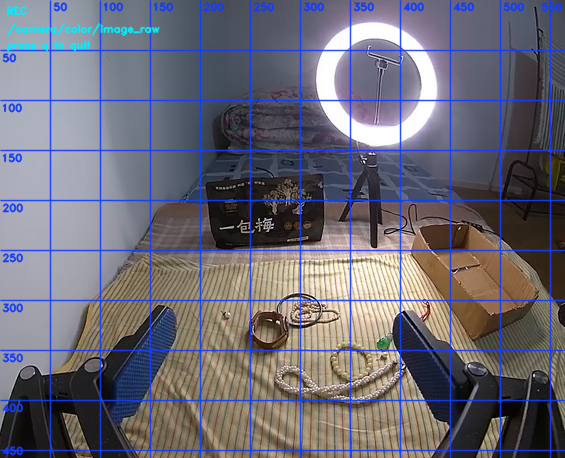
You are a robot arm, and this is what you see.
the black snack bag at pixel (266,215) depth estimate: 54.9 cm
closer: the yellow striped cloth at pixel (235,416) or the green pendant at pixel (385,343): The yellow striped cloth
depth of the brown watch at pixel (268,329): 38.1 cm
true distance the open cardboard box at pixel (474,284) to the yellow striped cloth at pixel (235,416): 48.7 cm
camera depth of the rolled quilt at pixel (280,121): 121.6 cm
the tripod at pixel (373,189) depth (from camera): 56.1 cm
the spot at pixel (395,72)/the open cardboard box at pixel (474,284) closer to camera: The open cardboard box at pixel (474,284)
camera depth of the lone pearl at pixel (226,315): 39.6 cm
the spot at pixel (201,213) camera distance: 69.9 cm
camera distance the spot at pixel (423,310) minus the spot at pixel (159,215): -28.3 cm
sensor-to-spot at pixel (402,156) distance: 134.6 cm
